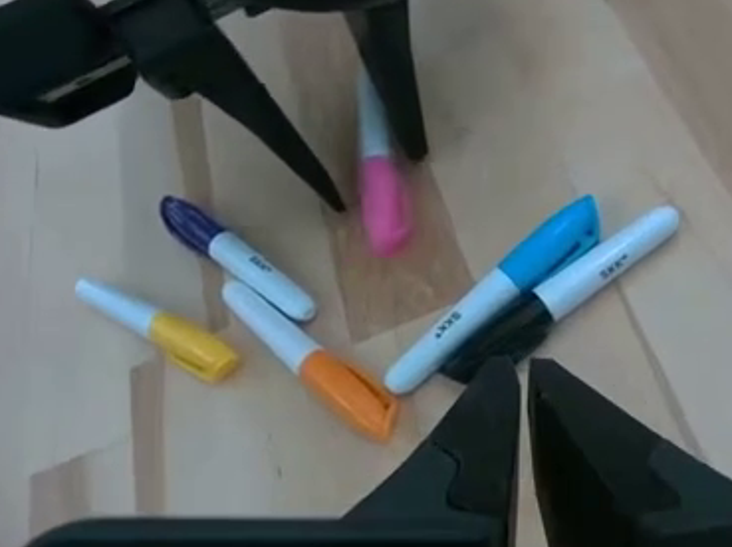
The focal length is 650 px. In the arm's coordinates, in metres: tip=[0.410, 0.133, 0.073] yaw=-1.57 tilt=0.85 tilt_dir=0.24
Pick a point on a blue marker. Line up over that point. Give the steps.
Blue marker: pixel (560, 242)
Spot straight below the gripper: (574, 463)
Offset right in the image ≈ 0.001 m
Offset up in the image ≈ 0.066 m
Image right, in the arm's axes = (cos(yaw), sin(yaw)) = (cos(-1.57), sin(-1.57)) = (0.001, -1.000)
Image up, in the arm's axes = (-sin(yaw), cos(yaw)) = (1.000, 0.001)
Move = offset right · image right + offset up · image up = 0.001 · (0.001, -1.000) + 0.066 · (1.000, 0.001) = (0.066, -0.001) m
New position = tip + move = (0.410, 0.133) + (0.066, -0.001) = (0.476, 0.132) m
Distance to move = √(0.066² + (-0.001)²) = 0.066 m
Already lined up (within 0.02 m)? 0.066 ≥ 0.02, so no
